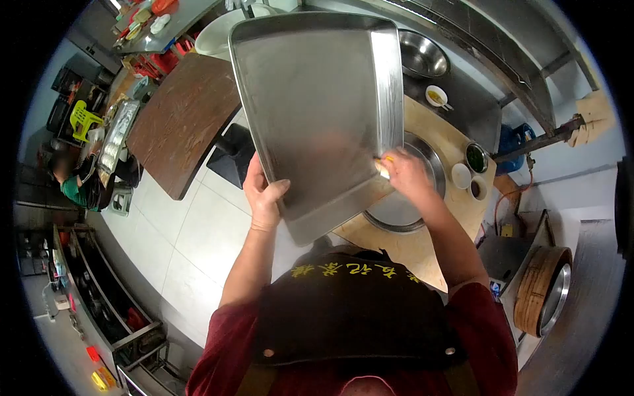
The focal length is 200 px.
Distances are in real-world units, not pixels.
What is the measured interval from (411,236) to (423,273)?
0.556 feet

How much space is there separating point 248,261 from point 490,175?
1.030 m

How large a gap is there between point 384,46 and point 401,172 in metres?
0.267

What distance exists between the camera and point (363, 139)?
1.474 feet

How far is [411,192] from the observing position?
34.9 cm

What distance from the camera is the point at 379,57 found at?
32.4 cm

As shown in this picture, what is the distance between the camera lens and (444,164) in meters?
0.715

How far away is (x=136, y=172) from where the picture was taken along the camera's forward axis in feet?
4.310

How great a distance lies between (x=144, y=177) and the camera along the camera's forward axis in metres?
1.320

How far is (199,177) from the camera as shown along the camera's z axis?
134.1cm

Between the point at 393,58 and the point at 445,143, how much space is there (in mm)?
604

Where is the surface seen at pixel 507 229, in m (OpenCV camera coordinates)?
(1.688, 0.204, 1.258)

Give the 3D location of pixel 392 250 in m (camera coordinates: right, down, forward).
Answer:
(0.273, 0.171, 0.751)

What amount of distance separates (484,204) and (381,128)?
27.31 inches

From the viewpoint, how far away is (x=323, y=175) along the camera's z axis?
436 millimetres

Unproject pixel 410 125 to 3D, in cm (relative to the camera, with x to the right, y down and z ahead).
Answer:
(38.1, -35.6, 76.6)

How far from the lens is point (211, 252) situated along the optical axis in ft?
4.203
